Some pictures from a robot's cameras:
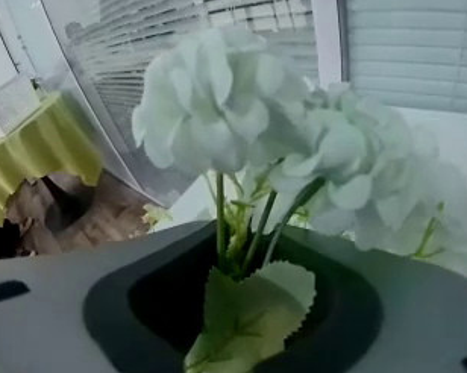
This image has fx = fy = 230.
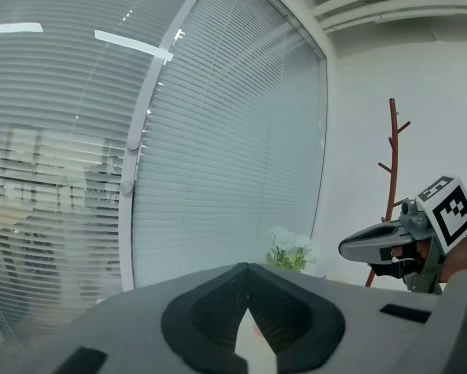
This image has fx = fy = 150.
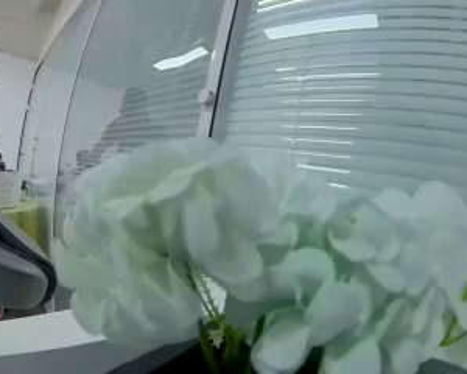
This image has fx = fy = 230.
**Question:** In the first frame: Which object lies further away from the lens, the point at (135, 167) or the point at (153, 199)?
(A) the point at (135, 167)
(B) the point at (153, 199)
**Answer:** (B) the point at (153, 199)

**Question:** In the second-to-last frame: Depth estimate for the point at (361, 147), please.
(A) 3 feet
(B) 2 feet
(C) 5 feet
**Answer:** (A) 3 feet

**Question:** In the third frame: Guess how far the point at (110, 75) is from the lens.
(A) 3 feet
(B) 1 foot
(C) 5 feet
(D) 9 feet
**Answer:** (A) 3 feet

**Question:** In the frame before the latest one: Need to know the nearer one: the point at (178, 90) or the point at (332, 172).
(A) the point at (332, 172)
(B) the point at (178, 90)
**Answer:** (B) the point at (178, 90)

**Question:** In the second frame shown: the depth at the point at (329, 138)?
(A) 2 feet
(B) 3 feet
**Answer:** (B) 3 feet

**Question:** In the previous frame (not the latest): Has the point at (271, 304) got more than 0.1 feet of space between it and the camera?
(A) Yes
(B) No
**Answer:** (A) Yes

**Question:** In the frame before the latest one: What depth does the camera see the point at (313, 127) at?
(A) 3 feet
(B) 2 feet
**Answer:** (A) 3 feet

